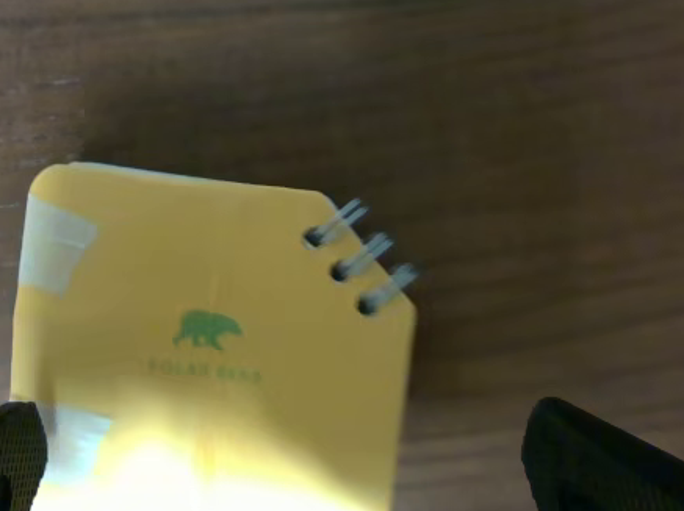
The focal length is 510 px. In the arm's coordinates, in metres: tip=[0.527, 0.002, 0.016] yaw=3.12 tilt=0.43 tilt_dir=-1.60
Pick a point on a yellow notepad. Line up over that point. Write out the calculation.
Yellow notepad: pixel (210, 374)
Going straight down, the gripper lands at: (279, 438)
Gap right in the picture: about -0.013 m
Gap up in the picture: about 0.012 m
Picture right, in the arm's axes = (cos(yaw), sin(yaw)) = (cos(3.12), sin(3.12)) = (-1.000, 0.022)
Picture up, in the arm's axes = (-sin(yaw), cos(yaw)) = (-0.022, -1.000)
Move = gap right * picture right + gap up * picture up = -0.013 * (-1.000, 0.022) + 0.012 * (-0.022, -1.000) = (0.013, -0.012) m
New position = tip + move = (0.527, 0.002) + (0.013, -0.012) = (0.540, -0.010) m
Length of the move = sqrt(0.013^2 + (-0.012)^2) = 0.018 m
Already lined up (within 0.02 m)? 0.018 < 0.02, so yes
